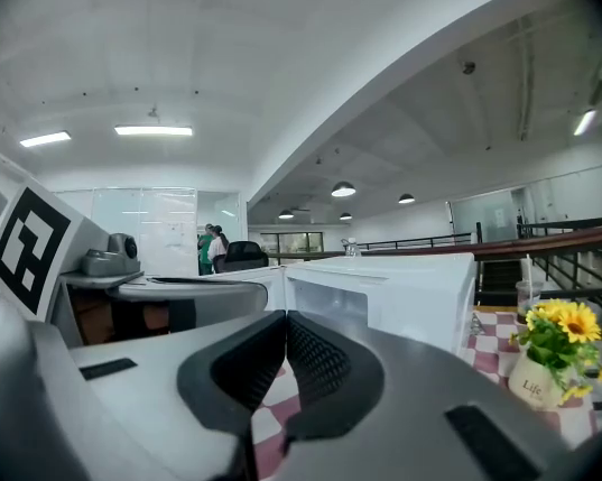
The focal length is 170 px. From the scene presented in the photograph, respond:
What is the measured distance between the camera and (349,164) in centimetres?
398.8

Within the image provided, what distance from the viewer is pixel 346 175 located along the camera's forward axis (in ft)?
14.865

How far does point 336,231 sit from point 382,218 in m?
1.693

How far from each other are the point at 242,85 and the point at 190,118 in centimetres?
124.9

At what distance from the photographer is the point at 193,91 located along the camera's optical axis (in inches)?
73.06

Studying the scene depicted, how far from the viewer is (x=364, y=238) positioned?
601.3 cm

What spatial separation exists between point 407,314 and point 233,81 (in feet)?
10.754

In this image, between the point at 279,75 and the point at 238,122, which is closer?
the point at 279,75

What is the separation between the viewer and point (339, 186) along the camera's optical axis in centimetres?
327.9

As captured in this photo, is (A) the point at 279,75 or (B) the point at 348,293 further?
(A) the point at 279,75

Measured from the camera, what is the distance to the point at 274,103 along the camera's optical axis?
2.108 meters

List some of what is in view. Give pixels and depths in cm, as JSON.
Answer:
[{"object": "microwave", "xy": [389, 289], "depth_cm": 20.2}]

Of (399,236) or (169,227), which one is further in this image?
(399,236)

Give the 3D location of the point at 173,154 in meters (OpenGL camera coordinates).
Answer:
(-2.696, 1.816, -2.755)

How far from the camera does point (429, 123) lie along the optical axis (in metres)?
2.406

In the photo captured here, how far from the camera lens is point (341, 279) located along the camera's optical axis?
1.034ft

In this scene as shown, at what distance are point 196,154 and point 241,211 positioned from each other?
1.636 m

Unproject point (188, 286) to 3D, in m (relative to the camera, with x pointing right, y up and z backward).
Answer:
(-0.069, -0.029, -0.091)
